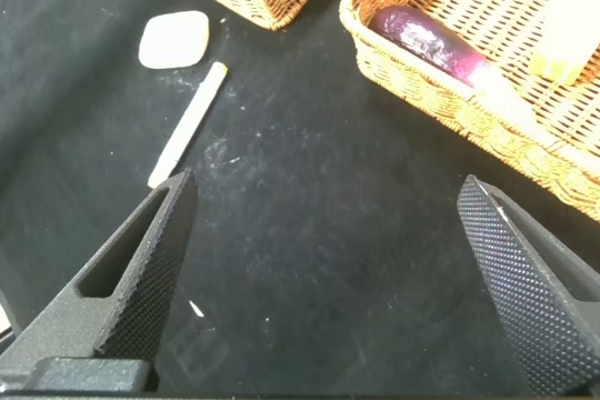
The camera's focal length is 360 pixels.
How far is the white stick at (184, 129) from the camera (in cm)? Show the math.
Real span ≈ 15.7 cm
Opposite edges: (153, 187), (222, 63)
Span in the image = √((222 - 153)² + (187 - 63)²) = 142 px
Depth = focal length · real span / span in the image = 360 · 15.7 / 142 = 39.8 cm
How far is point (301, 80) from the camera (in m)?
0.36
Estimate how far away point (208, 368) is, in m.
0.33
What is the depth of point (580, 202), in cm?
24.2
